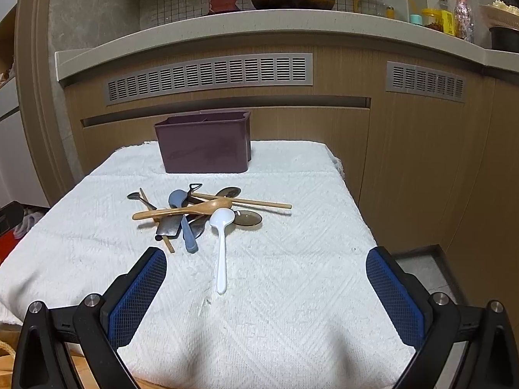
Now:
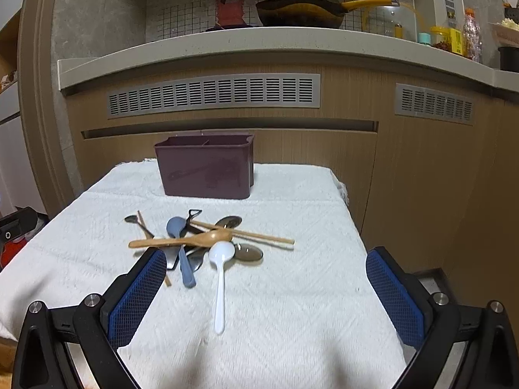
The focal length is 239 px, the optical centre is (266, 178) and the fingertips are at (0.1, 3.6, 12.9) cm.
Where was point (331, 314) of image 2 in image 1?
[329, 272]
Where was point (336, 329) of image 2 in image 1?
[334, 286]
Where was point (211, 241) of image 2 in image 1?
[212, 209]
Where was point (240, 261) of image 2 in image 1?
[240, 226]
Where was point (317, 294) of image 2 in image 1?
[315, 254]
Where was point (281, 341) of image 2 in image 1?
[281, 298]
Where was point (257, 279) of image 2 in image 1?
[256, 242]
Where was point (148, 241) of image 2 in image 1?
[151, 212]
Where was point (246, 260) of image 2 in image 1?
[246, 225]
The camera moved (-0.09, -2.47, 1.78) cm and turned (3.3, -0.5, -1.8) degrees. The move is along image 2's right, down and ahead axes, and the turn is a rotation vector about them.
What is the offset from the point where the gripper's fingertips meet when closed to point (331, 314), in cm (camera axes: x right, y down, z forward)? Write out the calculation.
Same point in image 1: (329, 272)
Lens distortion: too large to triangulate
Depth by eye ≈ 21.3 cm
Right of the camera ≈ 6.7 cm
Down from the camera ≈ 14.1 cm
From the fingertips = (right, down, depth) − fingertips = (6.7, 14.1, 21.3) − (0.1, 3.6, 12.9) = (6.6, 10.5, 8.4) cm
Would closing now pinch that exact spot? no
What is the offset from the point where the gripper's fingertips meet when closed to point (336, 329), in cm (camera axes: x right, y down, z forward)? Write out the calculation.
Same point in image 1: (334, 286)
Lens distortion: too large to triangulate
Depth by eye ≈ 19.4 cm
Right of the camera ≈ 6.9 cm
Down from the camera ≈ 14.9 cm
From the fingertips = (right, down, depth) − fingertips = (6.9, 14.9, 19.4) − (0.1, 3.6, 12.9) = (6.8, 11.3, 6.5) cm
Would closing now pinch that exact spot? no
